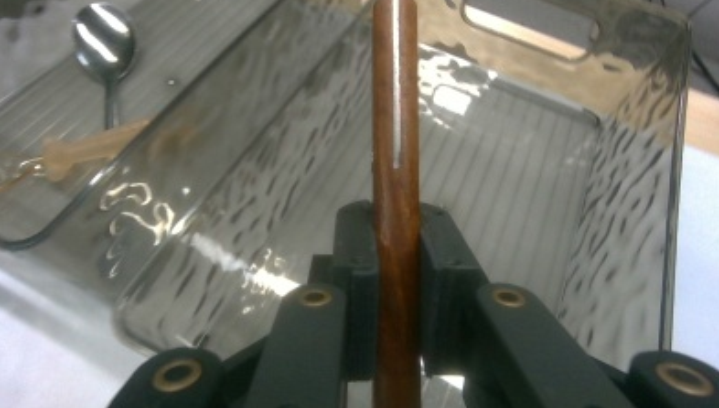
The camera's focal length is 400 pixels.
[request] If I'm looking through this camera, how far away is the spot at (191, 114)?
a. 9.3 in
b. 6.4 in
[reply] b
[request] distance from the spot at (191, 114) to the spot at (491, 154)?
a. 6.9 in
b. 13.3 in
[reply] a
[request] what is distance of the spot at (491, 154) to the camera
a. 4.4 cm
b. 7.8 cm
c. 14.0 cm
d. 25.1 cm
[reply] d
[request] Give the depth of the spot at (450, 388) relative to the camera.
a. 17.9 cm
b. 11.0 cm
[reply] a
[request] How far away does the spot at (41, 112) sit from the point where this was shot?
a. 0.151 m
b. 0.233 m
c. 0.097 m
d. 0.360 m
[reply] b
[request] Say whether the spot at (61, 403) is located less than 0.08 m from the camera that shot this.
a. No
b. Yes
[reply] a
